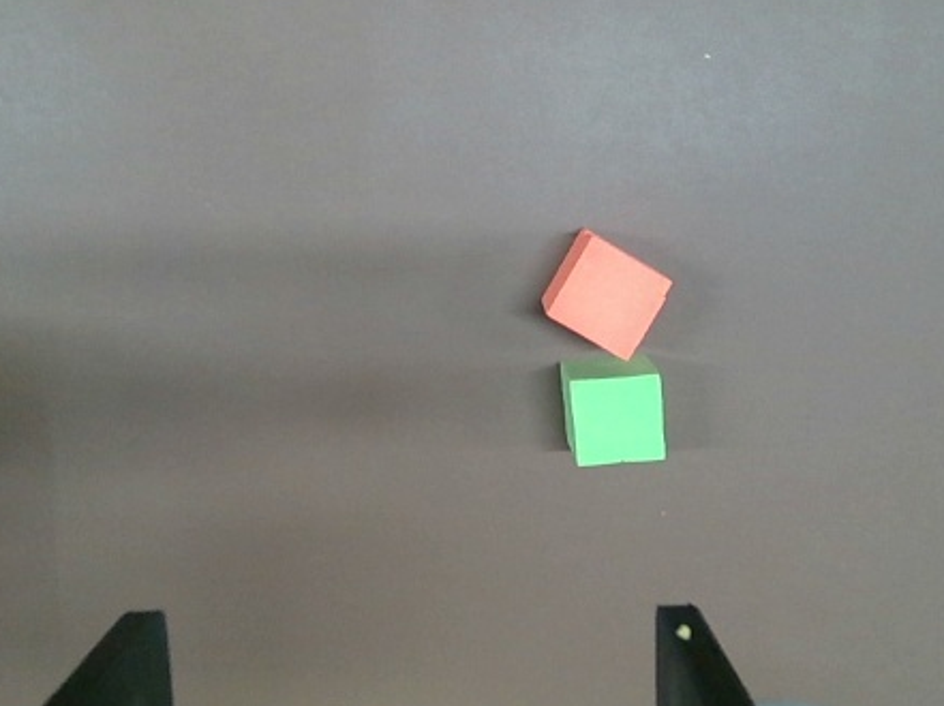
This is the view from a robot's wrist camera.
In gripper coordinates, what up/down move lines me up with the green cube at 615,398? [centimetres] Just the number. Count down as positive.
3.6
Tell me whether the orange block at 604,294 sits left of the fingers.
No
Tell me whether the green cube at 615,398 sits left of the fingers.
No
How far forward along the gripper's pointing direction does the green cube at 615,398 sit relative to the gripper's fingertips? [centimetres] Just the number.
36.9
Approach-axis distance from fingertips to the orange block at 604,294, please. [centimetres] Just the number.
36.4
